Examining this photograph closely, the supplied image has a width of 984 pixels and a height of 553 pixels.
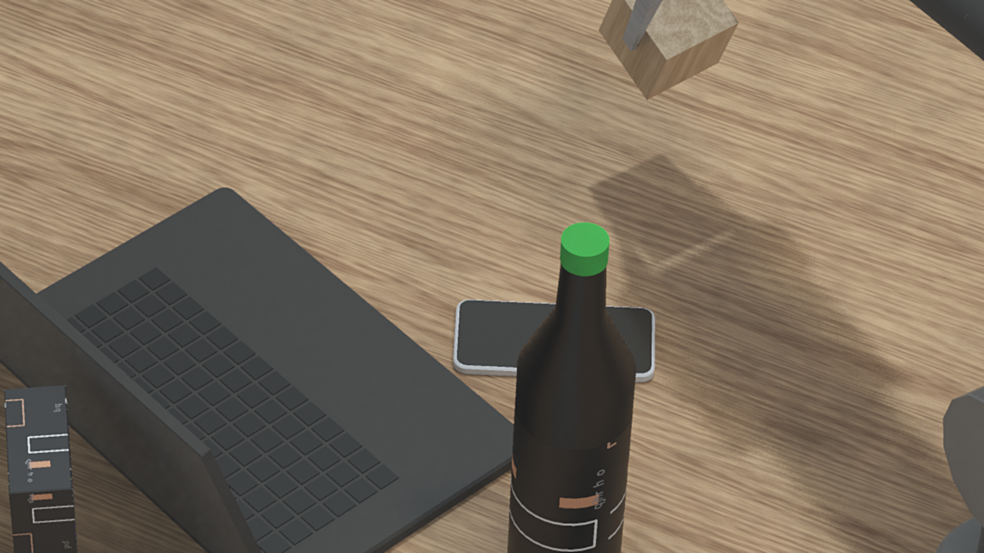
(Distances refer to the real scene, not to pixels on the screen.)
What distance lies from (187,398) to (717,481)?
370 mm

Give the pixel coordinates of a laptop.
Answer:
[253,388]

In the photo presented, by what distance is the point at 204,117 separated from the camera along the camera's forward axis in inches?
112.29

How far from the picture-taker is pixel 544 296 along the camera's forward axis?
2.732m

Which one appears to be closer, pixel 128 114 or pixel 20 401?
pixel 20 401

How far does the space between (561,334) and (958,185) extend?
0.544 m

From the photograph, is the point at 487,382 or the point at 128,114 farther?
the point at 128,114

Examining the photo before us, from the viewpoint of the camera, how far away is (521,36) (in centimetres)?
292.7

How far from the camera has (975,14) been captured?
225.2 cm

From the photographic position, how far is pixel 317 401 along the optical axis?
8.652 ft

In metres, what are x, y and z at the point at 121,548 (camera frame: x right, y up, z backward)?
(-0.248, -0.182, -2.554)

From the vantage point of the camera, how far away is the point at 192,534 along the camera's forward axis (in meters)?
2.552

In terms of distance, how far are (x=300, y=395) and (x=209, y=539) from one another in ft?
0.533

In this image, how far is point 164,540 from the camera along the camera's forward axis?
2560mm

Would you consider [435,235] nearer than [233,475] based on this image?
No

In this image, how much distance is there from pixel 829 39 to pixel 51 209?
2.018ft

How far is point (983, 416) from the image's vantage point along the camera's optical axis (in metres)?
2.377

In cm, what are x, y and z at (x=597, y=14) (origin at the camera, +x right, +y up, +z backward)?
(8.2, 20.3, -294.8)
